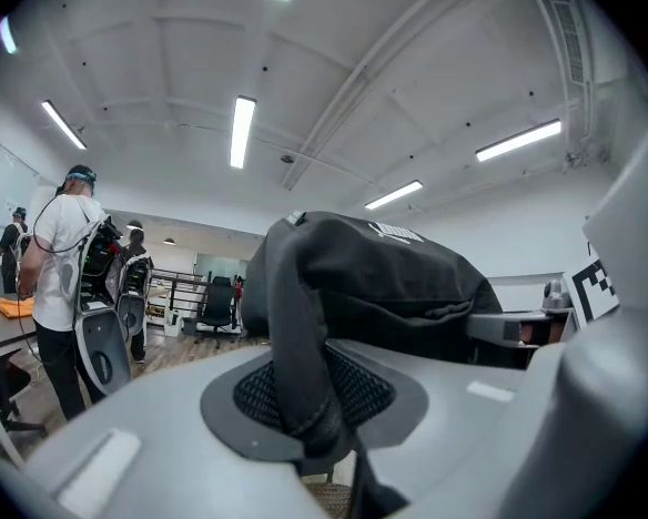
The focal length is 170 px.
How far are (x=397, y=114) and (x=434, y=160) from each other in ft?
3.687

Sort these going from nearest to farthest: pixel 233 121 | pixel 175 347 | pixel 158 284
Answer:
pixel 233 121 < pixel 175 347 < pixel 158 284

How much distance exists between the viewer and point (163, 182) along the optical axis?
91.14 inches

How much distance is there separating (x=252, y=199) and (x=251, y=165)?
2.395ft

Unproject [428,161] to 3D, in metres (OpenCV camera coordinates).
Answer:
(1.906, -1.741, 2.516)

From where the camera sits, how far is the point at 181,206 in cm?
254.3

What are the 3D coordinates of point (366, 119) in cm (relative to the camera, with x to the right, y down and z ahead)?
(66.5, -205.1, 200.9)

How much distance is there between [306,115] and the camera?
6.788 feet

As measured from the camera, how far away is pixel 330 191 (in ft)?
12.945

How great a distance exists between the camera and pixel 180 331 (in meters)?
2.275

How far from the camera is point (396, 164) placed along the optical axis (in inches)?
110.58

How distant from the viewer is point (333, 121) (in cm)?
213.2

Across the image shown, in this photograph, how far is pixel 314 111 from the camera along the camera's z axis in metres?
1.995

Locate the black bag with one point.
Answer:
(372, 276)

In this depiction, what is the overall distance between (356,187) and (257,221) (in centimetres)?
236.9

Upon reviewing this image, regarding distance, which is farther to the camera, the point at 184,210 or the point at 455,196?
the point at 455,196

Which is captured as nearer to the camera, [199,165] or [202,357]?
[202,357]

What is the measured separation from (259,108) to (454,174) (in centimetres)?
359.9
